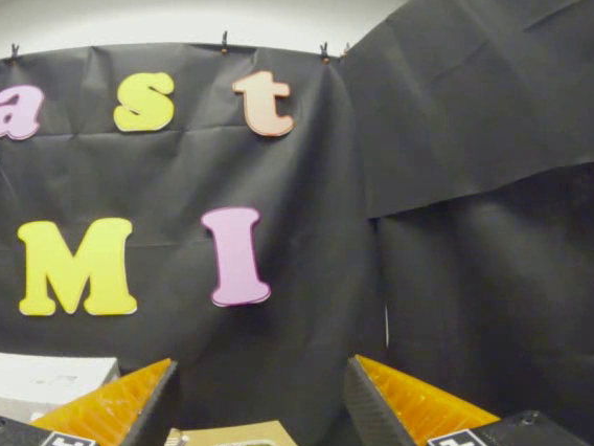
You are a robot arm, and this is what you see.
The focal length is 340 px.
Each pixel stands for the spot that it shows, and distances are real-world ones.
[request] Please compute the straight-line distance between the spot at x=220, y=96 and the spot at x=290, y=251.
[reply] Approximately 62.1 cm.
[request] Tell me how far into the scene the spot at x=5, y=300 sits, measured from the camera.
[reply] Approximately 63.8 cm.
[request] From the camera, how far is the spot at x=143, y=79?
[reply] Approximately 92.3 cm.
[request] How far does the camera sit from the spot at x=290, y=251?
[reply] Approximately 101.3 cm.
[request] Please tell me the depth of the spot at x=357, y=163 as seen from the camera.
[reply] Approximately 112.1 cm.
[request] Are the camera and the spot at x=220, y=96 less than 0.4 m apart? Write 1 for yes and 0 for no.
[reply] 0
